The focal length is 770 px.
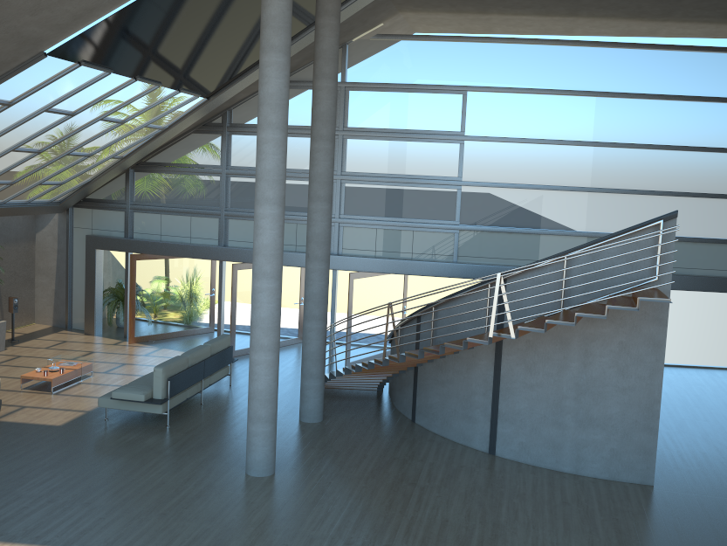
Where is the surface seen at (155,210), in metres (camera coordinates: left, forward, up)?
(4.57, 17.13, 1.37)

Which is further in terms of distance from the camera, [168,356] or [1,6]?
[168,356]

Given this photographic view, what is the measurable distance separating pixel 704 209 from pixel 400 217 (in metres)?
6.03

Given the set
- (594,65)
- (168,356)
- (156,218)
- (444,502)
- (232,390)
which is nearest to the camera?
(444,502)

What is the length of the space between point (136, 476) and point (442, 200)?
822cm

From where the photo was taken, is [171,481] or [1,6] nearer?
[1,6]

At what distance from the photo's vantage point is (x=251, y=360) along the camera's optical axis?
985cm

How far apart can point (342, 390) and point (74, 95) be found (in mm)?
6705

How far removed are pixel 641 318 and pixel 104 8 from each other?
25.7 feet

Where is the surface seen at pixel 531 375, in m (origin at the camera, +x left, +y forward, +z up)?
(-2.33, 10.67, -1.41)

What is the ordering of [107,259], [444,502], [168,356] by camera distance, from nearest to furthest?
[444,502], [168,356], [107,259]

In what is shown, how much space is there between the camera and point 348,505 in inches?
363

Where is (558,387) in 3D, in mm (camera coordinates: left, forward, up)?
(-2655, 10480, -1551)

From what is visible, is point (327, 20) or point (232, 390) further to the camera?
point (232, 390)

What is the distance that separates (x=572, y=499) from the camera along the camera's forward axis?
9661 millimetres

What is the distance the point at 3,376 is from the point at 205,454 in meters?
5.52

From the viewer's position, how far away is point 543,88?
49.3ft

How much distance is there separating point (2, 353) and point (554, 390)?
11186mm

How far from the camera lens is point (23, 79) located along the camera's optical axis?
10.4 meters

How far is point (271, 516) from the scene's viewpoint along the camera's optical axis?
8.83 metres

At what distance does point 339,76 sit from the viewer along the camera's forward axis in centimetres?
1559

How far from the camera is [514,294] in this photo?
35.2 ft

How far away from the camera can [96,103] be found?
40.6 feet
